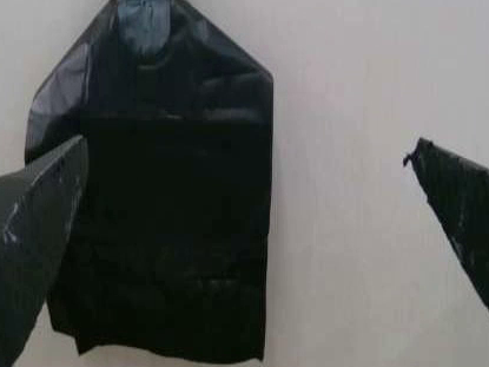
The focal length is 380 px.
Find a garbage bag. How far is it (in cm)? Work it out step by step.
Location: (163, 269)
Edge pixels: (26, 137), (272, 148)
Size in pixels = √((272 − 26)² + (148 − 137)²) = 246 px
Physical size ≈ 30.0 cm
Depth = focal length × physical size / size in pixels = 380 × 30.0 / 246 = 46.3 cm
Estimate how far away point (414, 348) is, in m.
0.51
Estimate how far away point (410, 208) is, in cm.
48.7
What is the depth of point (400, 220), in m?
0.49
